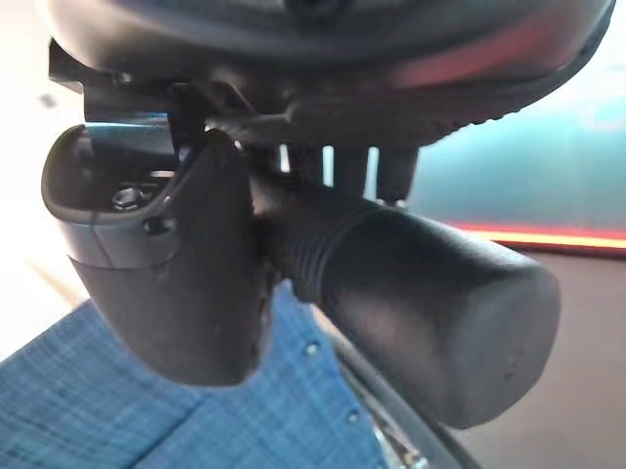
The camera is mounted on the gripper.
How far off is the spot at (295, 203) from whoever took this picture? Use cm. 8.1
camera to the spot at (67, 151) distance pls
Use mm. 60
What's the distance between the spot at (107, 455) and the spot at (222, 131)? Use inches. 5.8
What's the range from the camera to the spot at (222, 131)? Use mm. 65
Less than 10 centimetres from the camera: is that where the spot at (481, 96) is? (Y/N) Y
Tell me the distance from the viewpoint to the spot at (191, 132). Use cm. 6.1
